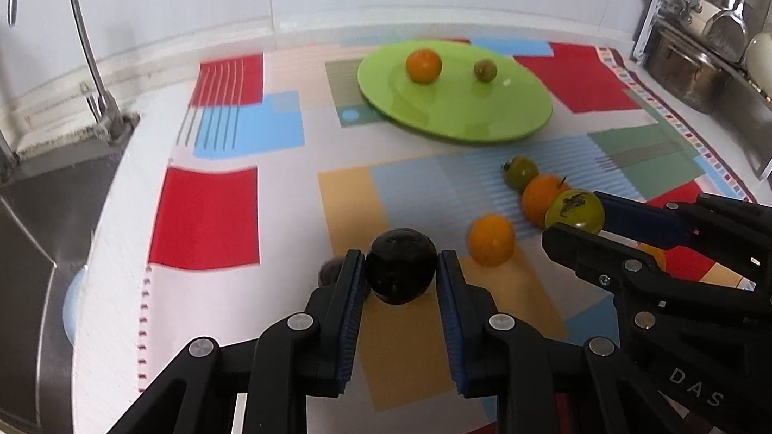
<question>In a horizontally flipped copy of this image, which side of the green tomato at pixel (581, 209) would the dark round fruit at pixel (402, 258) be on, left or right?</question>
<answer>Right</answer>
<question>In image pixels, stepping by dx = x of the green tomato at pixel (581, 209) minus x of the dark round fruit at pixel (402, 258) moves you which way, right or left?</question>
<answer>Right</answer>
